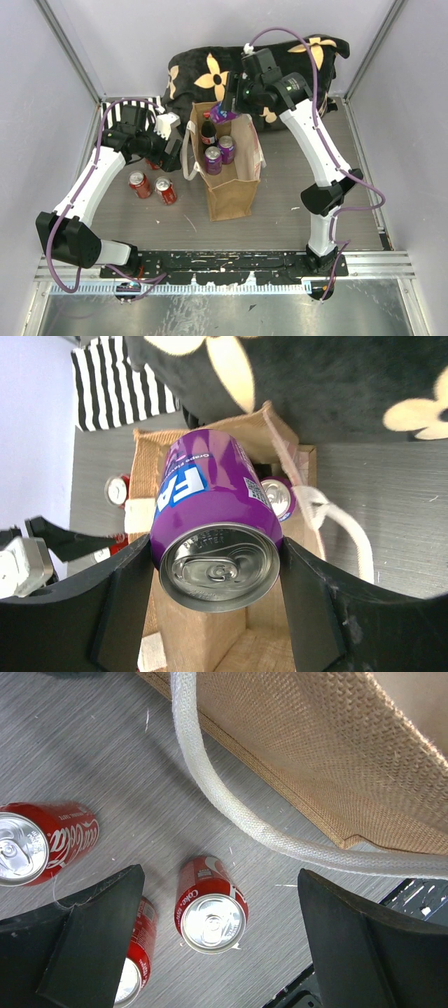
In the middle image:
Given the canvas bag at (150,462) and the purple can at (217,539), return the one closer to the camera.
the purple can

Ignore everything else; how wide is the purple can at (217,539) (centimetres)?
6.0 centimetres

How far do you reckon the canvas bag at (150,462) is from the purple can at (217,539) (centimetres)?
21.1 centimetres

